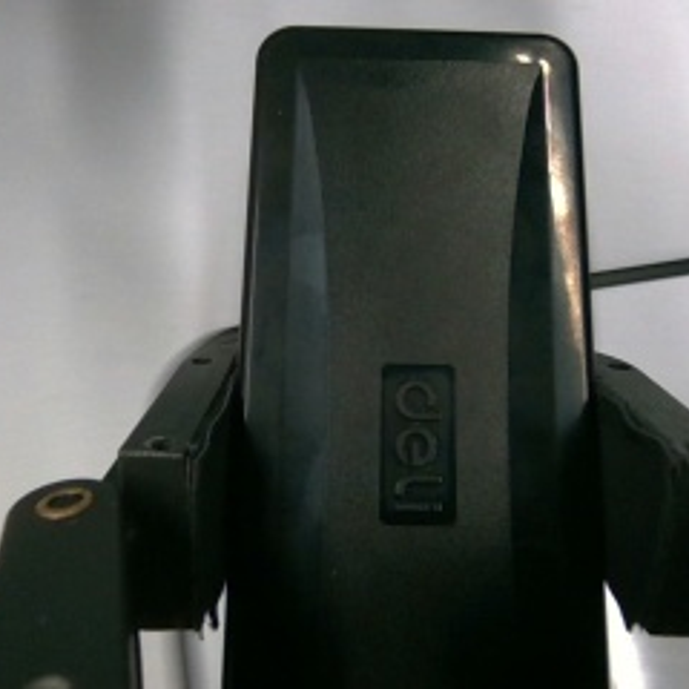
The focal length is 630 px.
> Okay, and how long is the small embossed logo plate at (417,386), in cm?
1.9 cm
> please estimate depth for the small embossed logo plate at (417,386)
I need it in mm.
77 mm
